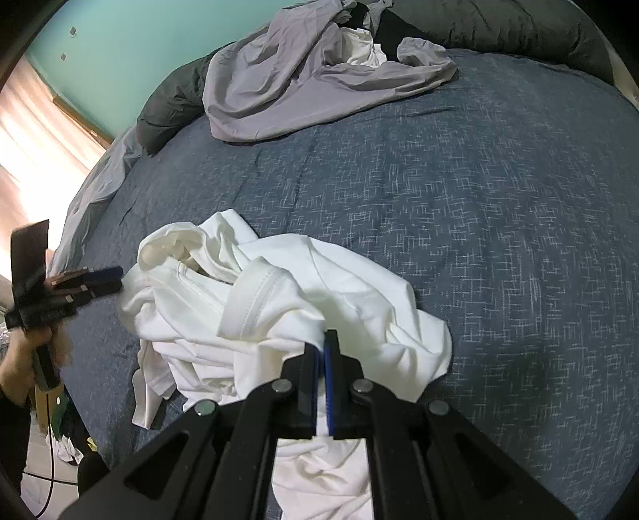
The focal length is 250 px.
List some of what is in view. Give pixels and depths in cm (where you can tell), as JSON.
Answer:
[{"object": "lilac-grey garment", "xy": [303, 76], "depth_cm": 34.0}, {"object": "dark grey rolled duvet", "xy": [519, 24]}, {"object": "shirt", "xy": [340, 288]}]

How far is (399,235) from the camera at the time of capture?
0.206 metres

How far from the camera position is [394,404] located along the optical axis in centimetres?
7.1

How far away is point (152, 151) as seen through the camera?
0.696 meters

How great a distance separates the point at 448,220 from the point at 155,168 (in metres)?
0.826

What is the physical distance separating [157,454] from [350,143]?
0.336 m

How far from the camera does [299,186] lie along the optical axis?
28.2 cm

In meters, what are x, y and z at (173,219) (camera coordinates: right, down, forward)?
(-0.272, -0.103, 0.392)

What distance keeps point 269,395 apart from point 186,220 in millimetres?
382

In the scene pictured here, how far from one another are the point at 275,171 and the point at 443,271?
0.254 meters

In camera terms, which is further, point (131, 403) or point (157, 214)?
point (157, 214)

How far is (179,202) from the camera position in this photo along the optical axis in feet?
1.348

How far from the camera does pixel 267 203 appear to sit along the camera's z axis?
0.291 metres

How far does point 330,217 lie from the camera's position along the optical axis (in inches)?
9.59

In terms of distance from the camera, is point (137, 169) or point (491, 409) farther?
point (137, 169)

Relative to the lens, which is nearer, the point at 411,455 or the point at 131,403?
the point at 411,455

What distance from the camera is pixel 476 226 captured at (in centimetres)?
17.8

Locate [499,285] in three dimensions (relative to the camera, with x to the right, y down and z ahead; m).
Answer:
(0.137, 0.009, 0.152)
